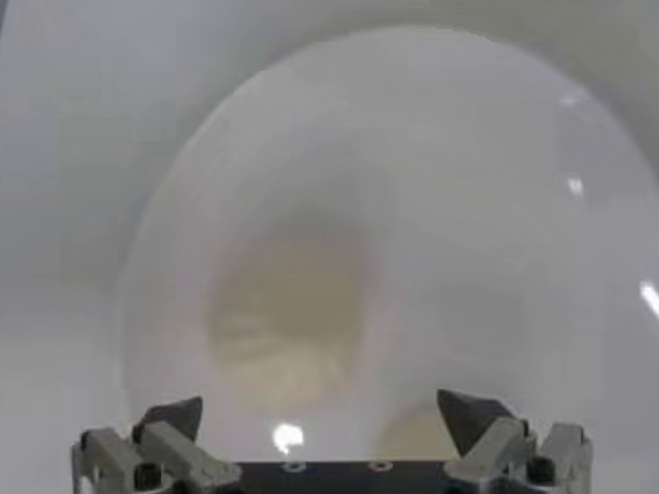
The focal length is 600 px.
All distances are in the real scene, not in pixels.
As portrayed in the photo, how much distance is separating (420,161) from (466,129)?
0.097 ft

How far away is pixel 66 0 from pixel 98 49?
27mm

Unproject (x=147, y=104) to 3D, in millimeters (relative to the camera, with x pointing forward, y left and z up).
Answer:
(293, 91, 71)

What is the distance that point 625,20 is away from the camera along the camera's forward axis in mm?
354

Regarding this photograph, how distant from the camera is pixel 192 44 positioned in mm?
298

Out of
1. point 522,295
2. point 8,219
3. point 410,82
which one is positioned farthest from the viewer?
point 522,295

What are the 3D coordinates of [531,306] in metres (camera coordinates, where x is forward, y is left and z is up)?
(0.340, -0.113, -0.034)

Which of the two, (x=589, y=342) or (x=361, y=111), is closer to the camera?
(x=361, y=111)

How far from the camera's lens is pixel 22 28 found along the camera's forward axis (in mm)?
279

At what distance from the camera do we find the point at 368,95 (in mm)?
304

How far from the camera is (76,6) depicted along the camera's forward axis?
285 millimetres

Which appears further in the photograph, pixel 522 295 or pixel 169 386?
pixel 522 295

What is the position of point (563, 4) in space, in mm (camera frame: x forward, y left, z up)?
(344, -130, 135)

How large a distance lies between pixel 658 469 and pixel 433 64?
0.27 metres

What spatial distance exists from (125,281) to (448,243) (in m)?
0.17

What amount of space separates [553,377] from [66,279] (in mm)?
270

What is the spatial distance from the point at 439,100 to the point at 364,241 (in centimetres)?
8.2

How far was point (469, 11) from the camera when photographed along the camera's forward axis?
33.2cm

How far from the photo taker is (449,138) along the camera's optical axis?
32.2 centimetres

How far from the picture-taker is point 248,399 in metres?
0.30

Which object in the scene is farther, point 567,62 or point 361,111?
point 567,62

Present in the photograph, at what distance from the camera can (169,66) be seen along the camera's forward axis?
0.29 metres

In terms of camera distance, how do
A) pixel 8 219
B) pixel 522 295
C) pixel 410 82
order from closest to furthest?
1. pixel 8 219
2. pixel 410 82
3. pixel 522 295
